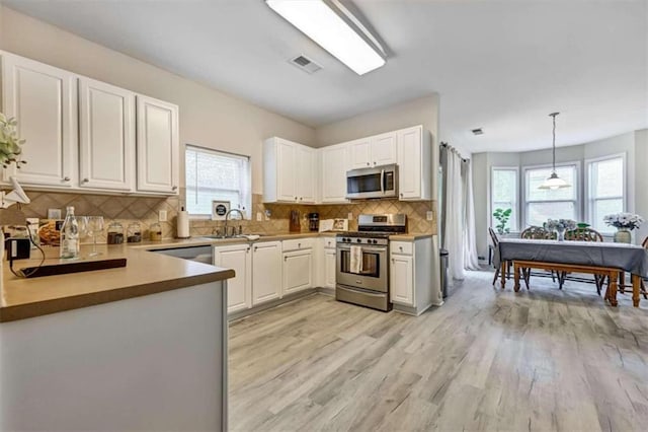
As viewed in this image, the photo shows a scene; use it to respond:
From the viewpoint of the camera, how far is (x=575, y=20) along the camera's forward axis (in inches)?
89.7

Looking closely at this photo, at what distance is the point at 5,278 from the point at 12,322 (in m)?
0.45

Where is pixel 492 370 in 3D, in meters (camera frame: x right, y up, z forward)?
(1.29, -1.19, 2.14)

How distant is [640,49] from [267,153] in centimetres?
412

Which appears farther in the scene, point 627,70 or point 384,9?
point 627,70

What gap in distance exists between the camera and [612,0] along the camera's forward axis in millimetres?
2076

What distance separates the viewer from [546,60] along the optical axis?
112 inches

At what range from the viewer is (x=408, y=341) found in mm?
2648

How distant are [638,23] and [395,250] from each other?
288 cm

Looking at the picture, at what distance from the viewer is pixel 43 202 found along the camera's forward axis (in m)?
2.31

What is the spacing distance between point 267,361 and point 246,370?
19 centimetres

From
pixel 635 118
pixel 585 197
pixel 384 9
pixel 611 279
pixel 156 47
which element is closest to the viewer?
pixel 384 9

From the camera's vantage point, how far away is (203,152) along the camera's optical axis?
3.49 m

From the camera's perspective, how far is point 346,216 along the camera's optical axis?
4594mm

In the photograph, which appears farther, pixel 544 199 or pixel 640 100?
pixel 544 199

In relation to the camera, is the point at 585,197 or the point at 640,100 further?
the point at 585,197

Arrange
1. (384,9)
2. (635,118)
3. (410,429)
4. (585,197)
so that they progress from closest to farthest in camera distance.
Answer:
(410,429) < (384,9) < (635,118) < (585,197)

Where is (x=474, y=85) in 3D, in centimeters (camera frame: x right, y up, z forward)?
(184, 160, 343)

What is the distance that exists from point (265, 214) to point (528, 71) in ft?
11.9

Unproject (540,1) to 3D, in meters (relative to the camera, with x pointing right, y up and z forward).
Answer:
(1.60, 1.59, 2.07)

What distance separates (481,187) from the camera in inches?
269

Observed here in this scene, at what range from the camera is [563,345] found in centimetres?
255

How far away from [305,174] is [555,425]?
3.68 meters
